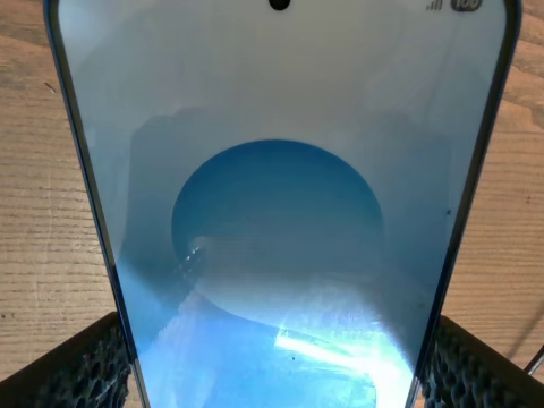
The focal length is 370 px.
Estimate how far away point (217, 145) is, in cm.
6.8
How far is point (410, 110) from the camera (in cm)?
6.3
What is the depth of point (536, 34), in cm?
16.9
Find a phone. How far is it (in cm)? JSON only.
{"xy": [282, 118], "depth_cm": 6.5}
